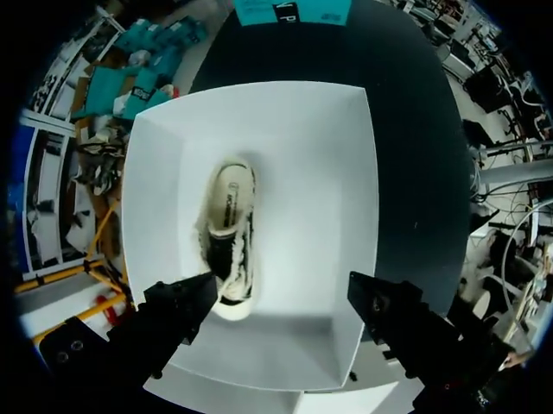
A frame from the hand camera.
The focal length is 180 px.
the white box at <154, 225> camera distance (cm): 23.6
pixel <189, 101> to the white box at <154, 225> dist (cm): 19.1
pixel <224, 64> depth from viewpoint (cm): 29.6
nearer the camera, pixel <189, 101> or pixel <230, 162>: pixel <189, 101>
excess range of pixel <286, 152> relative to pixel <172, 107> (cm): 11.4
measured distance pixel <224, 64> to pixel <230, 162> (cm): 26.7
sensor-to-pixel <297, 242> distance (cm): 29.3
